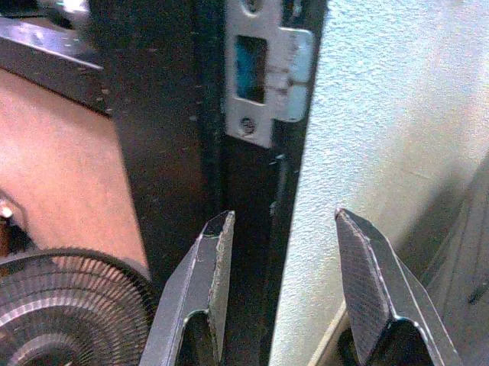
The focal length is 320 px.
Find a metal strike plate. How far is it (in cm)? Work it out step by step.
Position in the image: (269, 56)
Endpoints: (226, 73), (310, 73)
Size in the image = 310 - 226 = 84 px
Actual size ≈ 3.6 cm
Distance = focal length * actual size / size in the image = 320 * 3.6 / 84 = 13.7 cm
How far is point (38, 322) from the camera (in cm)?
39.9
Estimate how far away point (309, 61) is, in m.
0.131
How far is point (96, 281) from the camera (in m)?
0.452
